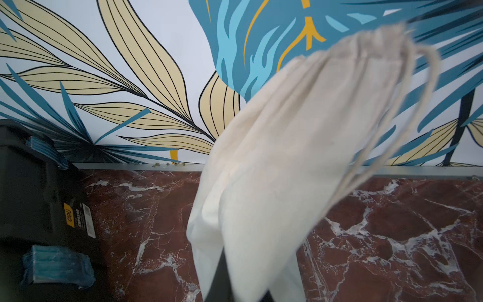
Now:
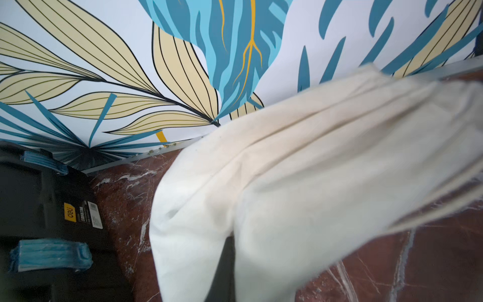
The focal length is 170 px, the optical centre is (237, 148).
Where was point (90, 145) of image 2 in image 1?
[96, 143]
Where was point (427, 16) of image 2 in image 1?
[418, 131]
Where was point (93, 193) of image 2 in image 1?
[86, 194]
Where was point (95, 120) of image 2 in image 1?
[116, 124]
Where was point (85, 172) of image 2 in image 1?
[77, 166]
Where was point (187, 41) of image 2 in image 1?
[237, 93]
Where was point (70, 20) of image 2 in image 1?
[142, 46]
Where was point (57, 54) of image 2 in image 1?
[113, 65]
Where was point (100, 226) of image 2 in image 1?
[93, 235]
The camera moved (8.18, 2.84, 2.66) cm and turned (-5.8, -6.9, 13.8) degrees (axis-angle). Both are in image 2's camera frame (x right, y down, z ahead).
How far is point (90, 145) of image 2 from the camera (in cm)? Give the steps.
In image 1: (96, 143)
Lens distortion: small
Without the rotation = (96, 143) rotated by (5.8, 6.9, -13.8) degrees = (128, 156)
Parallax in x = 128 - 90 = 38 px
Pixels from centre = 128 - 237 = -109 px
Depth = (focal length * move right - pixels from centre * move ahead) / parallax = (170 * 8.18 - (-109) * 2.66) / 38 = (1390.6 - (-289.94)) / 38 = 1680.54 / 38 = 44.2 cm
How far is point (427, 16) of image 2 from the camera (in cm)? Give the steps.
In image 1: (418, 131)
Lens distortion: small, but non-square pixels can throw off triangulation
Depth ≈ 22.6 cm
